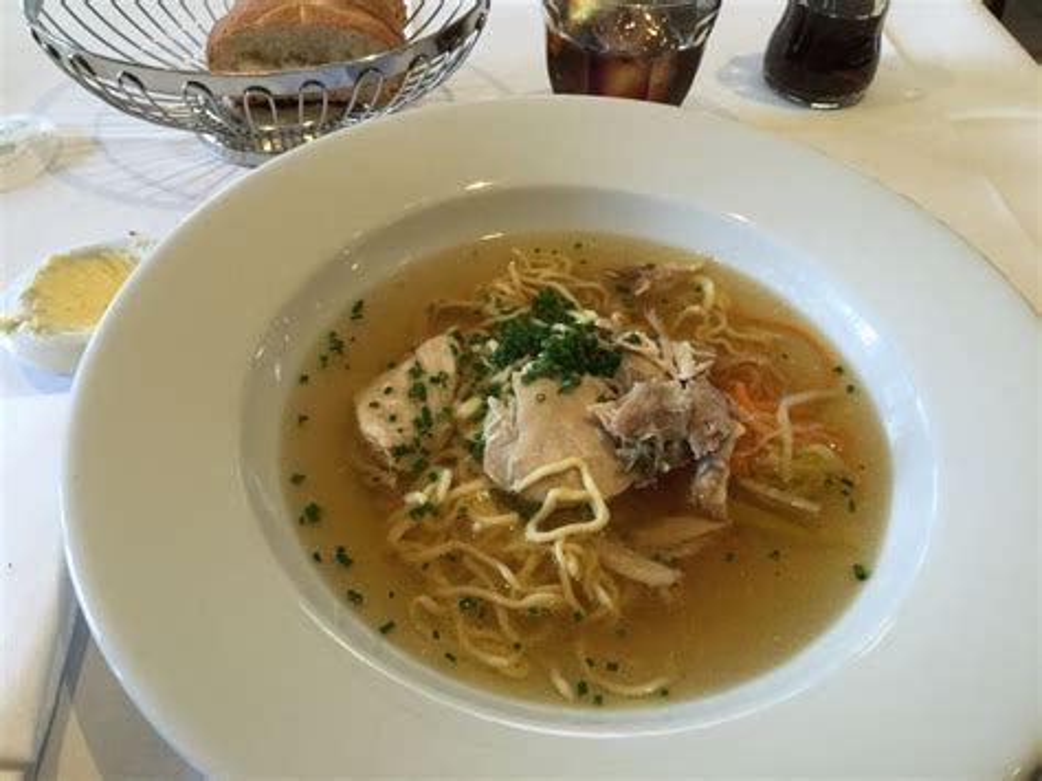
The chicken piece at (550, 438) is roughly 4.6 centimeters across.
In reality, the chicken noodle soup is 17.7 centimeters wide.
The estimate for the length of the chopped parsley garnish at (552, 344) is 3.9 centimeters.
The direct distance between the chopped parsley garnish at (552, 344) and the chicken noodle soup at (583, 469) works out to 4.2 centimeters.
